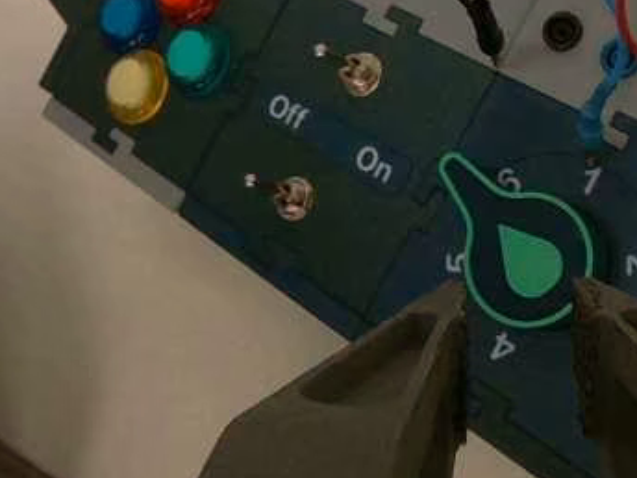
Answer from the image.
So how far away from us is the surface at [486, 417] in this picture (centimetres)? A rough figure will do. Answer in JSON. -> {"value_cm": 26}
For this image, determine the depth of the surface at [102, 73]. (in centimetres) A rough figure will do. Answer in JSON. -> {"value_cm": 37}
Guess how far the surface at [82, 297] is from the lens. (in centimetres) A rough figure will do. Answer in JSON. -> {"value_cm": 49}
